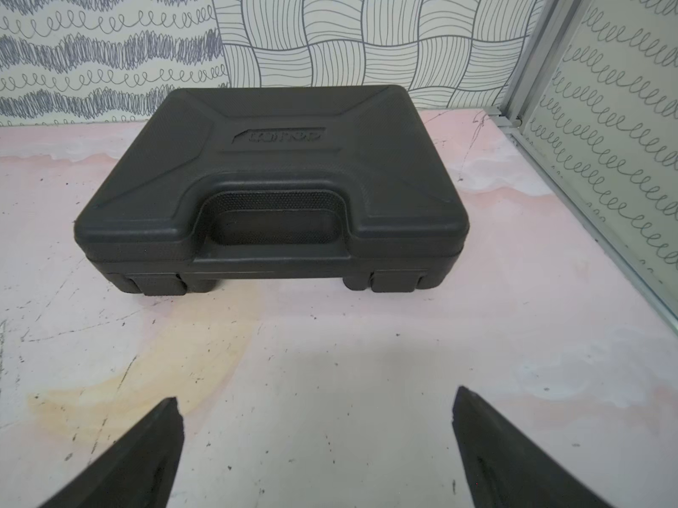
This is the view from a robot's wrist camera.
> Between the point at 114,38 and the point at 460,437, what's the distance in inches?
18.5 in
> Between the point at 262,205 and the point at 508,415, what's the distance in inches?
7.3 in
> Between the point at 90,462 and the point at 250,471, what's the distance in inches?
3.3 in
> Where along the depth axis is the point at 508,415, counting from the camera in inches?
6.6 in
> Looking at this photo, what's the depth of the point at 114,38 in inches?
12.2 in
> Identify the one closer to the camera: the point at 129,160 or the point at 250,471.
The point at 250,471
